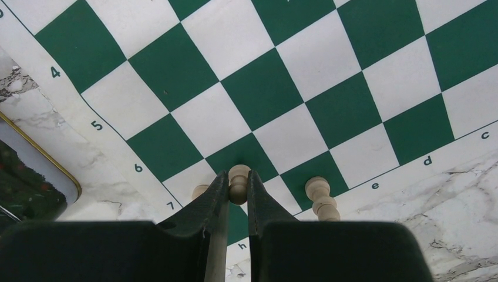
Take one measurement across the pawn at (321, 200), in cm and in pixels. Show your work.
True size ≈ 1.2 cm
Edge pixels: (313, 204), (331, 196)
Size in pixels = √((331 − 313)² + (204 − 196)²) = 20 px
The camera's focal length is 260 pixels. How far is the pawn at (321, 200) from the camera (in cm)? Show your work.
Distance from the camera = focal length × true size ÷ size in pixels = 260 × 1.2 ÷ 20 = 15.6 cm
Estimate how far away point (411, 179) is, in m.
0.178
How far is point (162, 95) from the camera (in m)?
0.152
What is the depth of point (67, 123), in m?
0.160
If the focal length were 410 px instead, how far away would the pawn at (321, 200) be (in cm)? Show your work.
Distance from the camera = focal length × true size ÷ size in pixels = 410 × 1.2 ÷ 20 = 24.6 cm
